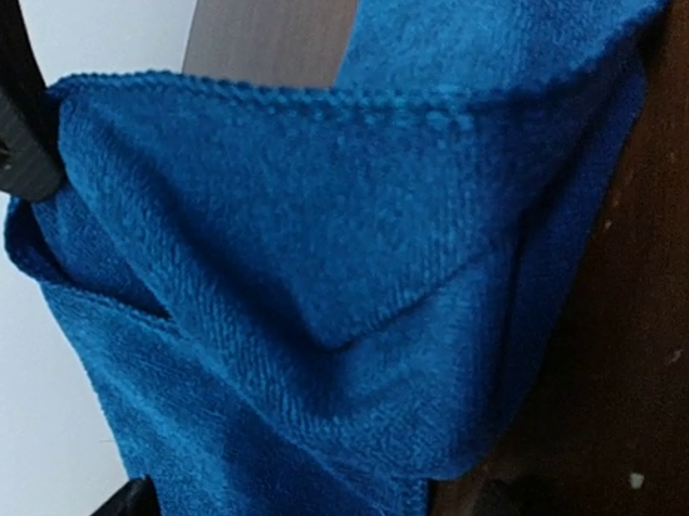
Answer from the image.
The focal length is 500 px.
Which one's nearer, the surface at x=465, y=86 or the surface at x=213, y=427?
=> surface at x=465, y=86
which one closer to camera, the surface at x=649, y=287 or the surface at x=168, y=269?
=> surface at x=649, y=287
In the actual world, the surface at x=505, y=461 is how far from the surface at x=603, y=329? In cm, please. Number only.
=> 3.5
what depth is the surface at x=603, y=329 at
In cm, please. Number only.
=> 8.0
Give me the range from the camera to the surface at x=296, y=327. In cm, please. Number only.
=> 9.8
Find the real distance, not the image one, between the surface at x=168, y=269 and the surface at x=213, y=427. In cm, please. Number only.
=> 4.0
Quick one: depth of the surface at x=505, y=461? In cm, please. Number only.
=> 9.5
